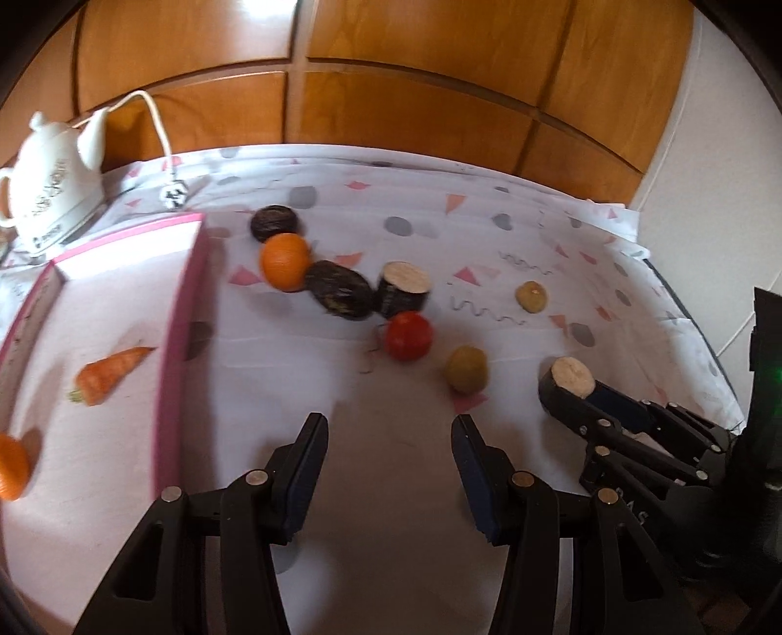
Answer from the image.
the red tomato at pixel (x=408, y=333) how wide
1.1 inches.

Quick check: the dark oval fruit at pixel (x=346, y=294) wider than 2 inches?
Nope.

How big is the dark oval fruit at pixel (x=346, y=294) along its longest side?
1.7 inches.

